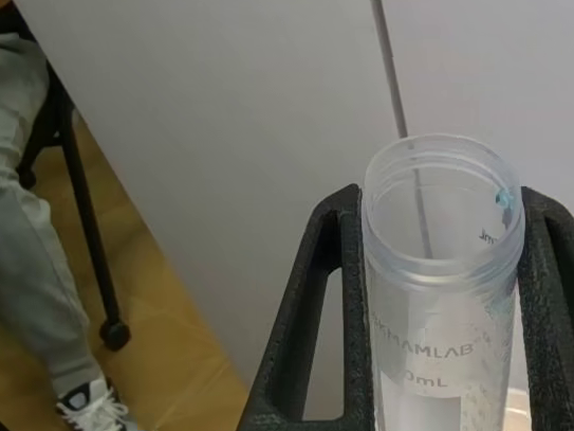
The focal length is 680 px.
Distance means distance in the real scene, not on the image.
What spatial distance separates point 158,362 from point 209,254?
740 millimetres

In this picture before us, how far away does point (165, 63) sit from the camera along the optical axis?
22.14 inches

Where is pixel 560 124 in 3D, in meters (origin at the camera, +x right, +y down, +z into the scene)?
(0.138, -0.046, 0.329)

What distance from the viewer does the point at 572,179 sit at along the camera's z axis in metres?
0.347

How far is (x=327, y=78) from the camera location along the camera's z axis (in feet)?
1.416

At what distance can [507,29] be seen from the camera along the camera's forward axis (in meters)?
0.314

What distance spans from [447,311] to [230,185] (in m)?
0.534

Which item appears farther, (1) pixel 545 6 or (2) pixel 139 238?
(2) pixel 139 238

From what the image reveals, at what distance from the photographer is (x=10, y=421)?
1.521 meters

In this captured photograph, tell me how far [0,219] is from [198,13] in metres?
0.677

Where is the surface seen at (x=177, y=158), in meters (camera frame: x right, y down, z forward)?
(-0.103, -0.055, 0.682)

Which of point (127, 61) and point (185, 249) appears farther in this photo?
point (185, 249)

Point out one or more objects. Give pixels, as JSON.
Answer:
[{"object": "empty clear test tube", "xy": [439, 352]}]

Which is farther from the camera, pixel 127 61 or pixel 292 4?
pixel 127 61

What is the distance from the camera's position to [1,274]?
108.5 centimetres

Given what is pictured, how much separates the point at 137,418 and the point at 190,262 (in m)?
0.631

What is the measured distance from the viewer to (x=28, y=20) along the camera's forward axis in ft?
2.200

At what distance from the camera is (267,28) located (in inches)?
17.18
